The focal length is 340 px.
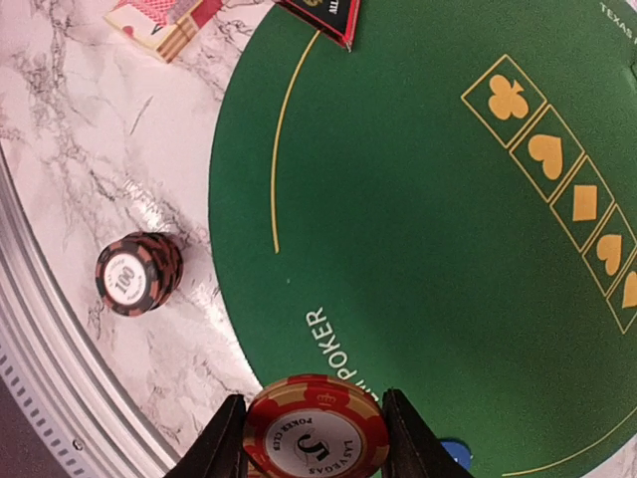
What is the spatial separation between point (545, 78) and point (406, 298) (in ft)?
0.599

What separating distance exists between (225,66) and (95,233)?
13.6 cm

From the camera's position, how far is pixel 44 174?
196mm

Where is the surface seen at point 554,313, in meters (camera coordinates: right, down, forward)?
(0.163, 0.051, 0.186)

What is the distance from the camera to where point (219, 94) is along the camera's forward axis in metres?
0.192

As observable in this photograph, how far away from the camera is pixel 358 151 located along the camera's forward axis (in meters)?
0.188

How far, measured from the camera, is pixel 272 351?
0.191m

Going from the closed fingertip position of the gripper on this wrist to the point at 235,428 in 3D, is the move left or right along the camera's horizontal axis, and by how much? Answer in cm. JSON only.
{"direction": "left", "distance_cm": 2.1}

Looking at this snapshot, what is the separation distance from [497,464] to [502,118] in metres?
0.243

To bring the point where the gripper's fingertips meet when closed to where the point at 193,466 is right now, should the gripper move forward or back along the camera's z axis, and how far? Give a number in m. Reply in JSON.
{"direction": "back", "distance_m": 0.036}

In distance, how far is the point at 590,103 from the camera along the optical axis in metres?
0.182

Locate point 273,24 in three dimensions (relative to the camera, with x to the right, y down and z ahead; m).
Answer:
(-0.024, -0.134, 0.188)

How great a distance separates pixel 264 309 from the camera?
0.625 ft

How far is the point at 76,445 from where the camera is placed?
19.5 cm

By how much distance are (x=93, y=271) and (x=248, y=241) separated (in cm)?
11.1

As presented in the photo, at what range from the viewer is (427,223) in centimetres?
18.7

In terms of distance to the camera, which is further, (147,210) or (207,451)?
(147,210)

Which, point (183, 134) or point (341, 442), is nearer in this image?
point (341, 442)

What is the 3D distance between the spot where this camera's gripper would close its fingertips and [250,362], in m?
0.107

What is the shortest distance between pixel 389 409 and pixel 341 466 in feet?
0.069

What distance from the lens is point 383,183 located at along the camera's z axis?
0.616 ft

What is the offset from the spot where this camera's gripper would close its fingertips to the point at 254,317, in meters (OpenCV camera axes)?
(-0.033, -0.006, 0.097)

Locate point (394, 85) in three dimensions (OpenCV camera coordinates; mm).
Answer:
(50, -90, 187)

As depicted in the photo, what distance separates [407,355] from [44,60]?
348mm
